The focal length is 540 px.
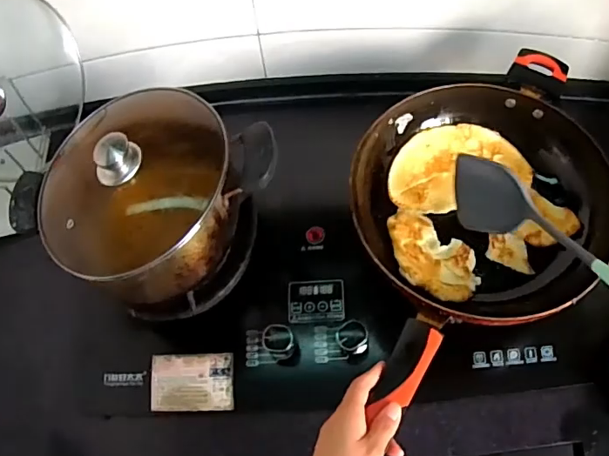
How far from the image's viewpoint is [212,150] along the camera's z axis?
648 millimetres

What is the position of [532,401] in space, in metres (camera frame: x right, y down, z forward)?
(0.289, 0.227, 0.624)

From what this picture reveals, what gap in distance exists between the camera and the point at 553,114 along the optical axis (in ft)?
2.10

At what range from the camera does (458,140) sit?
688mm

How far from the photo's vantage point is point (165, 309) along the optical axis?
700mm

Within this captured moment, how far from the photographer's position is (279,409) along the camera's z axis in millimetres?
666

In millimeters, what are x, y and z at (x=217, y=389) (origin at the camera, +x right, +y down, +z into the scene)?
(-124, 204, 681)

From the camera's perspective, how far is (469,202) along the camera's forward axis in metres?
0.57

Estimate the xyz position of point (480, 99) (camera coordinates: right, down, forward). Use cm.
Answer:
(22.6, -17.6, 67.8)

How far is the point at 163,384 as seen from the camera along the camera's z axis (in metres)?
0.70

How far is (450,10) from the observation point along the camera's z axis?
739mm

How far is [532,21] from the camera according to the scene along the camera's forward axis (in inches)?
28.42
